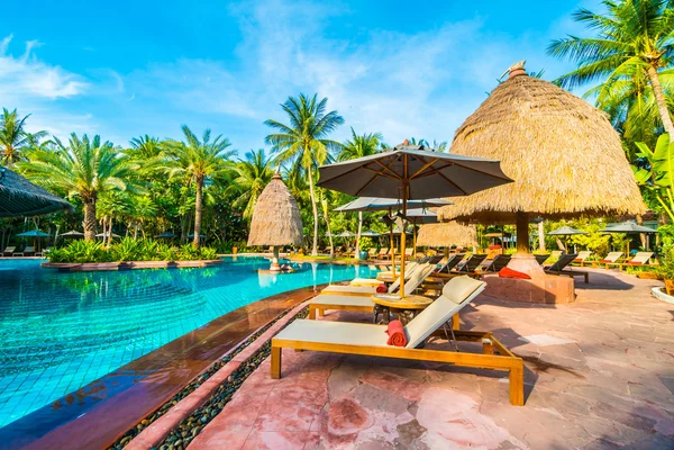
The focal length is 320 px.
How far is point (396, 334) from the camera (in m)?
2.47
